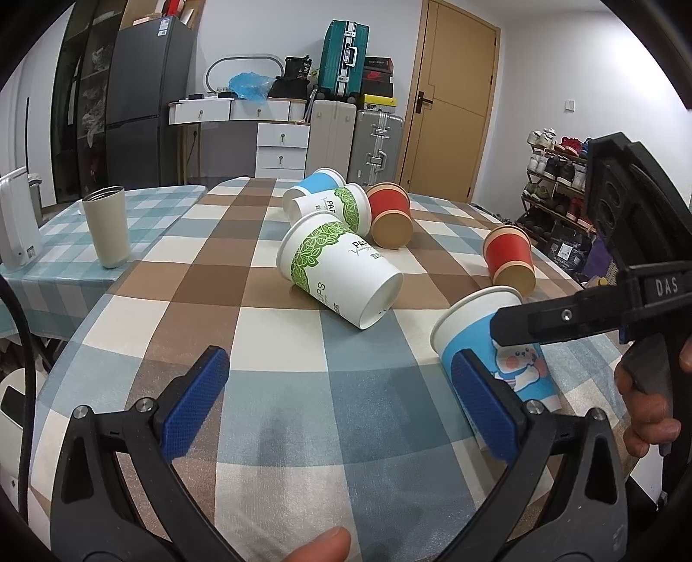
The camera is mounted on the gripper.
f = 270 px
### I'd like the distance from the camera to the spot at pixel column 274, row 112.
1.47 metres

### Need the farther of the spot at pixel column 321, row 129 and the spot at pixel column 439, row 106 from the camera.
The spot at pixel column 439, row 106

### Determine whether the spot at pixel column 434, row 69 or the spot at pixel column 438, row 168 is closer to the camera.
The spot at pixel column 434, row 69

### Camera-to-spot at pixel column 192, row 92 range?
1.57 metres

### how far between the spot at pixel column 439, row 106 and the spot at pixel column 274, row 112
1.54 metres

